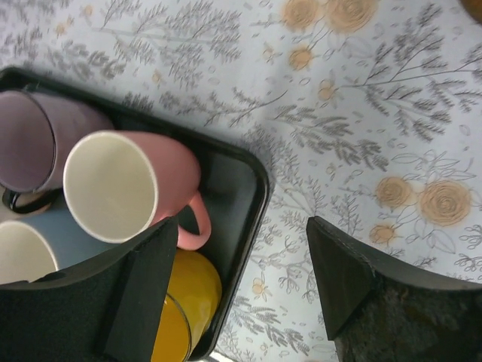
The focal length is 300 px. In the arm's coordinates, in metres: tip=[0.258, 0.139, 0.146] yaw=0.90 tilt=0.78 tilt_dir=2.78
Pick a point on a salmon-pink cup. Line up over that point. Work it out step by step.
Salmon-pink cup: at (128, 180)
Going straight down, the gripper lands at: (285, 184)
Error right in the picture ~ -0.122 m
Error up in the picture ~ 0.008 m
Picture right, in the arm's axes = (cos(yaw), sin(yaw)) = (cos(0.90), sin(0.90)) = (0.622, 0.783)
Picture up, in the arm's axes = (-sin(yaw), cos(yaw)) = (-0.783, 0.622)
Move = error right * picture right + error up * picture up = -0.122 * (0.622, 0.783) + 0.008 * (-0.783, 0.622) = (-0.082, -0.091) m
Target = tip + move = (0.258, 0.139) + (-0.082, -0.091) = (0.176, 0.048) m
Length of the move = sqrt((-0.082)**2 + (-0.091)**2) = 0.122 m
Already lined up (within 0.02 m)? 0.122 >= 0.02, so no
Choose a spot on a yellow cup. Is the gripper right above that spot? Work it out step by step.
Yellow cup: at (193, 297)
Going straight down, the gripper lands at: (285, 184)
Error right in the picture ~ -0.067 m
Error up in the picture ~ -0.091 m
Picture right, in the arm's axes = (cos(yaw), sin(yaw)) = (cos(0.90), sin(0.90)) = (0.622, 0.783)
Picture up, in the arm's axes = (-sin(yaw), cos(yaw)) = (-0.783, 0.622)
Move = error right * picture right + error up * picture up = -0.067 * (0.622, 0.783) + (-0.091) * (-0.783, 0.622) = (0.030, -0.109) m
Target = tip + move = (0.258, 0.139) + (0.030, -0.109) = (0.288, 0.030) m
Length of the move = sqrt(0.030**2 + (-0.109)**2) = 0.113 m
Lined up (within 0.02 m)? 0.113 >= 0.02, so no
